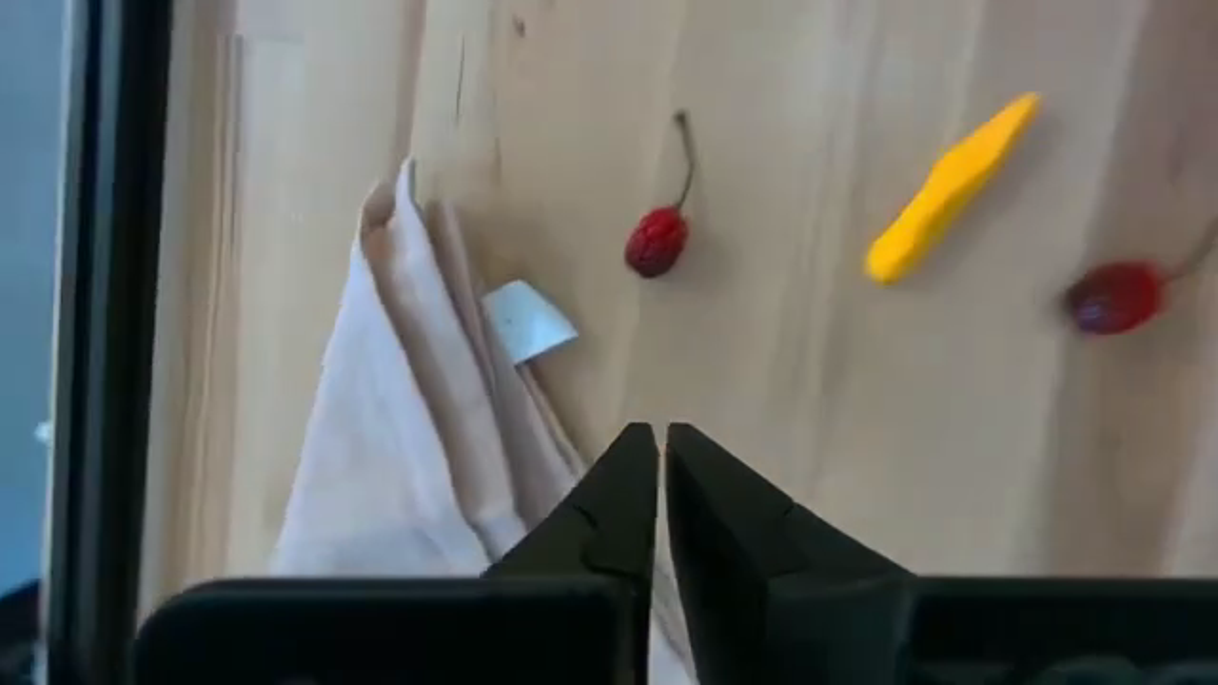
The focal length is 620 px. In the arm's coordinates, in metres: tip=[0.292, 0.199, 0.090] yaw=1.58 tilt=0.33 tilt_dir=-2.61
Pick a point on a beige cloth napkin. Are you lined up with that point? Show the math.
Beige cloth napkin: pixel (410, 419)
Going straight down, the gripper lands at: (695, 384)
Error right in the image ≈ -0.098 m
Error up in the image ≈ -0.012 m
Image right, in the arm's axes = (cos(yaw), sin(yaw)) = (cos(1.58), sin(1.58)) = (-0.009, 1.000)
Image up, in the arm's axes = (-sin(yaw), cos(yaw)) = (-1.000, -0.009)
Move = error right * image right + error up * image up = -0.098 * (-0.009, 1.000) + (-0.012) * (-1.000, -0.009) = (0.013, -0.098) m
New position = tip + move = (0.292, 0.199) + (0.013, -0.098) = (0.305, 0.101) m
Length of the move = sqrt(0.013^2 + (-0.098)^2) = 0.099 m
Lined up (within 0.02 m)? 0.099 >= 0.02, so no
